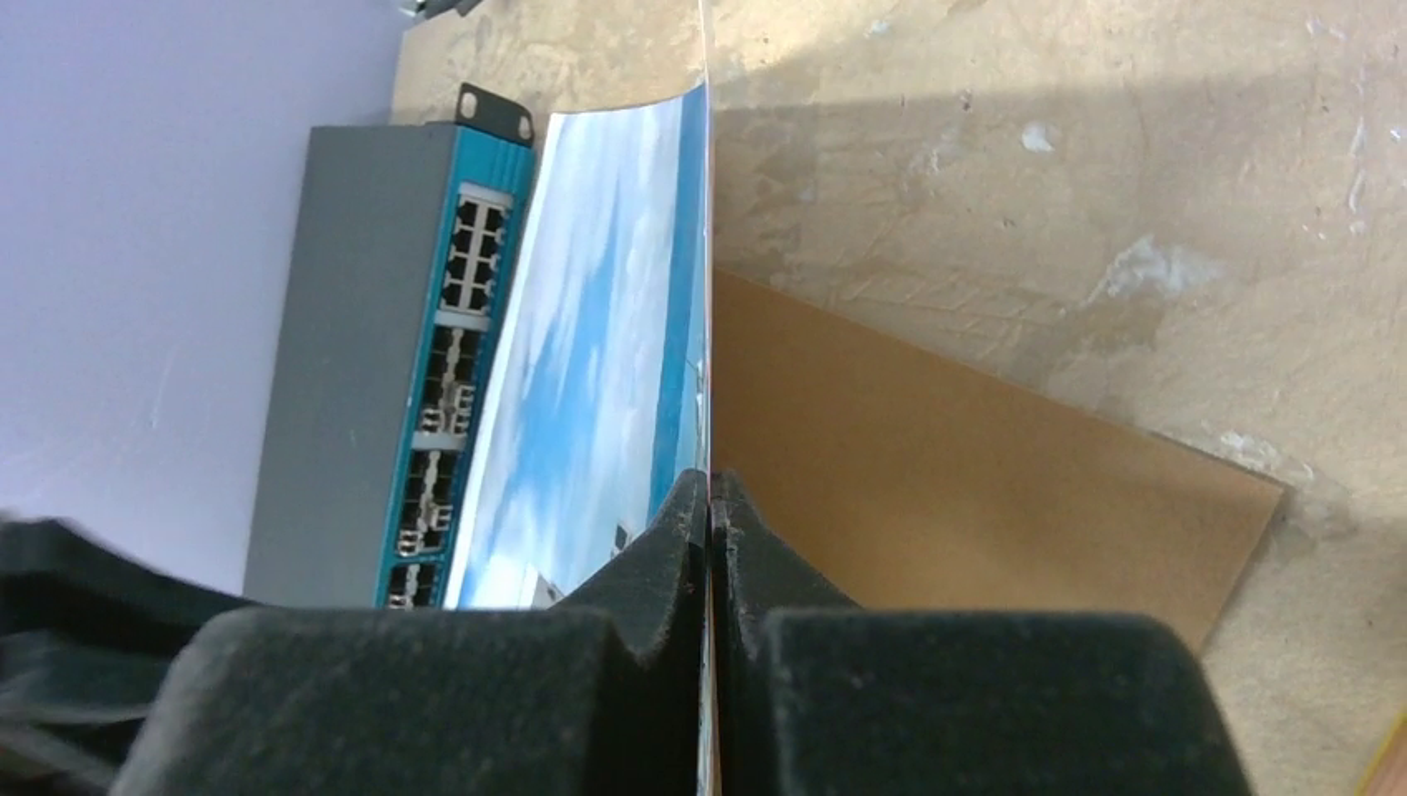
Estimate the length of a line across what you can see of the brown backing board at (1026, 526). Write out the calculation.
Actual size ≈ 15.9 cm
Opposite edges: (714, 407), (1223, 602)
Apparent size = √((1223 - 714)² + (602 - 407)²) = 545 px
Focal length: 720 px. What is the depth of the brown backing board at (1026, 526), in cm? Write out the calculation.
Depth = focal length × actual size / apparent size = 720 × 15.9 / 545 = 21.0 cm
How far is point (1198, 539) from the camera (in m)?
0.151
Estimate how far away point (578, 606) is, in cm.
8.1
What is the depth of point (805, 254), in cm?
23.7
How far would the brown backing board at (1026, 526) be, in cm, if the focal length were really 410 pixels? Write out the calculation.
Depth = focal length × actual size / apparent size = 410 × 15.9 / 545 = 12.0 cm
